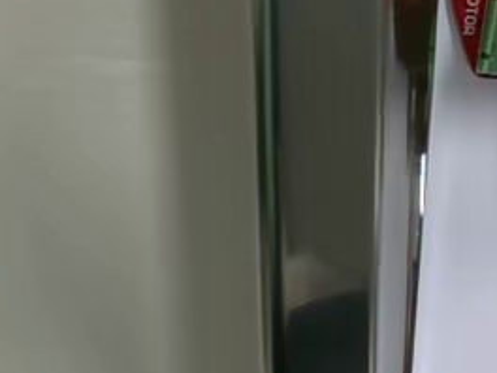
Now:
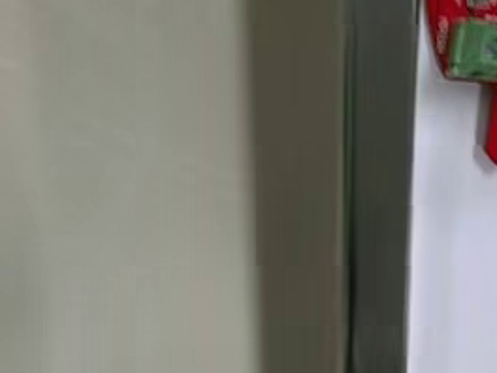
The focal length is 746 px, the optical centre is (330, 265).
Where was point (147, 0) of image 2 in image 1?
out of view
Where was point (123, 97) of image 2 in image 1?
out of view
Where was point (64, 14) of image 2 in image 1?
out of view
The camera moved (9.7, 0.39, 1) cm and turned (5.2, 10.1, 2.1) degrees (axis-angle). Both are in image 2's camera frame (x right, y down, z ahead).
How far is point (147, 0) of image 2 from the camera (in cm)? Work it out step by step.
In image 1: out of view, so can't triangulate
Depth by eye ≈ 12.5 cm
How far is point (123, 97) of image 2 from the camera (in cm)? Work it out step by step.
In image 1: out of view, so can't triangulate
Depth by eye ≈ 12.7 cm
